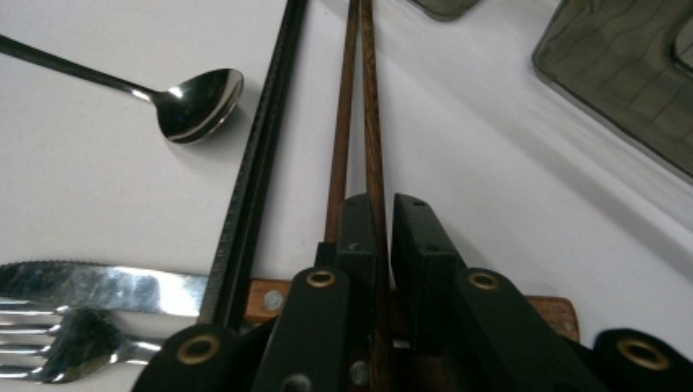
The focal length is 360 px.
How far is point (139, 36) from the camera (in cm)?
17.2
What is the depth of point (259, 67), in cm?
15.8
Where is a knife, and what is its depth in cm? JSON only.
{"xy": [76, 283], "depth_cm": 12.0}
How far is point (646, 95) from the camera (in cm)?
11.4
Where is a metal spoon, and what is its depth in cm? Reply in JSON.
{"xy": [195, 105], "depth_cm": 13.7}
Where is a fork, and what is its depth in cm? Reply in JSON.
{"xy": [87, 345], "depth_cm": 10.9}
